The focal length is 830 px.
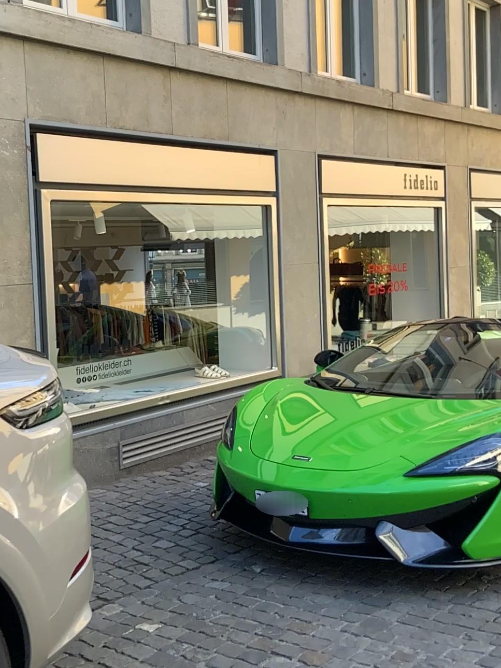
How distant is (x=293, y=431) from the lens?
4.32 m

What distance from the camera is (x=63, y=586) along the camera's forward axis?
2.47 m

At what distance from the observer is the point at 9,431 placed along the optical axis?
2295 millimetres

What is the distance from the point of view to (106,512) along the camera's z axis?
4.90 m

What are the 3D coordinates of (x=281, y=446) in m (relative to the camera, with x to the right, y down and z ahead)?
(0.15, 0.56, 4.21)

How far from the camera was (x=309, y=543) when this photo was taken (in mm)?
4354

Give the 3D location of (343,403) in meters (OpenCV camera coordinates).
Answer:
(0.51, 0.38, 4.63)

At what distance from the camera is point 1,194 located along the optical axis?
484 cm

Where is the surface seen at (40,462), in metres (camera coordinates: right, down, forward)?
(-0.60, 0.37, 2.37)

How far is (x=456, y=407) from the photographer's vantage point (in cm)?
435

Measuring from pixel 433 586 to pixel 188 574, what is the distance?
1121 millimetres

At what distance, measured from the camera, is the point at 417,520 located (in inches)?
155

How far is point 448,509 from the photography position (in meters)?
3.86
